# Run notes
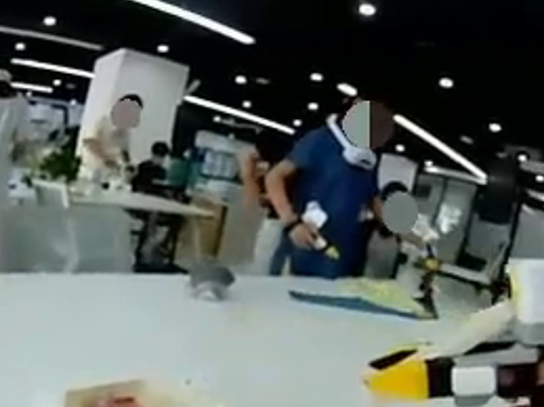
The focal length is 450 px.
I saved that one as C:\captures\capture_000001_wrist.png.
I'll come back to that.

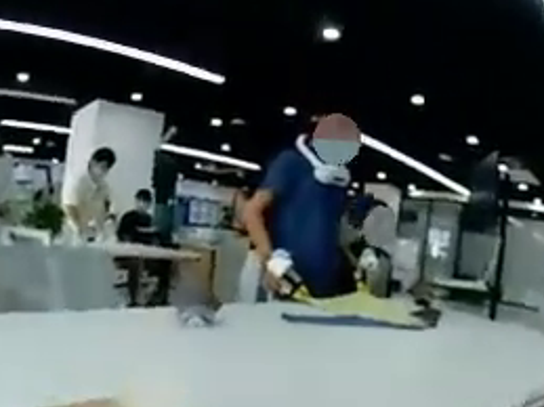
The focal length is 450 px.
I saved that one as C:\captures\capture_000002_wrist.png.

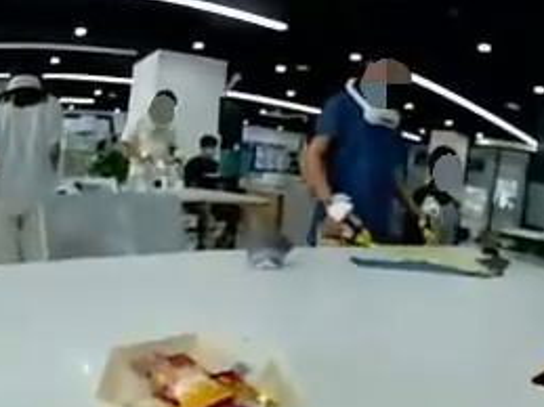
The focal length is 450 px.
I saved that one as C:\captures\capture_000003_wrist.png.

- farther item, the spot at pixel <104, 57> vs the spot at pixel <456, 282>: the spot at pixel <104, 57>
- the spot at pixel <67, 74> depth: 19.5 ft
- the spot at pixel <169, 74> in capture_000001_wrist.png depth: 18.9 ft
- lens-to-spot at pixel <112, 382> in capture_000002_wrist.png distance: 1.9 ft
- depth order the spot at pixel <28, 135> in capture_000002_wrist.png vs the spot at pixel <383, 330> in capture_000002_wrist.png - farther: the spot at pixel <28, 135> in capture_000002_wrist.png
